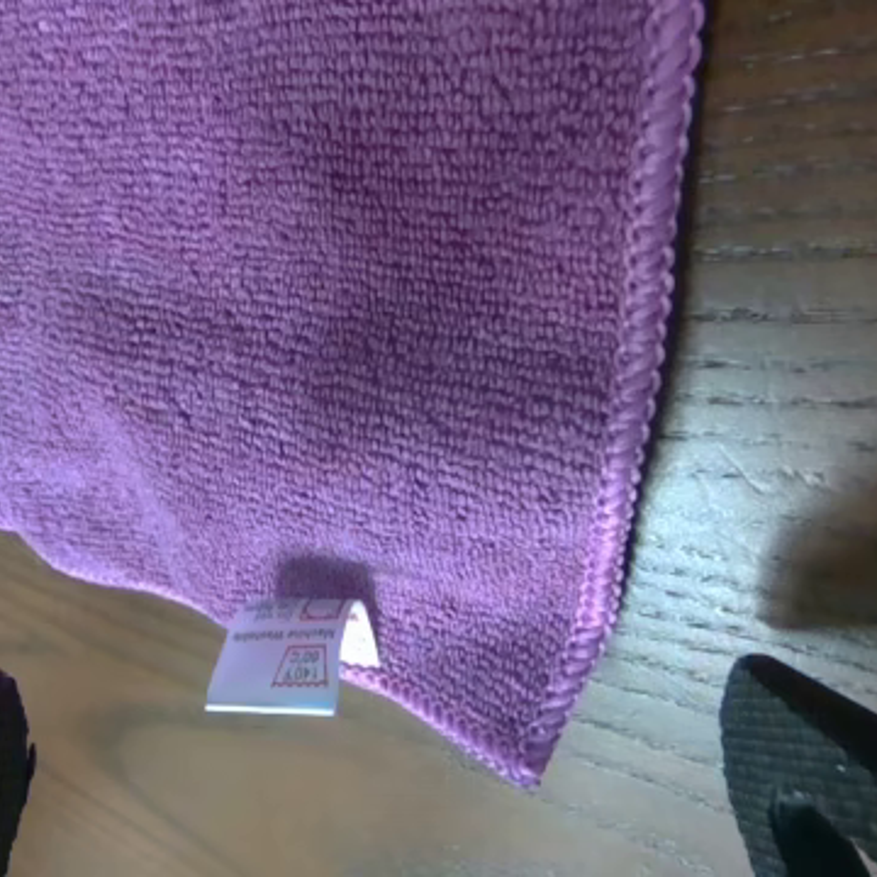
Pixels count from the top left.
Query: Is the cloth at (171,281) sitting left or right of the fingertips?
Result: left
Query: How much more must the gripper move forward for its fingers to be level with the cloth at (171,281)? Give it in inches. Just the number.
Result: 2.2
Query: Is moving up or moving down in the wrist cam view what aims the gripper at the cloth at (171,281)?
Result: up
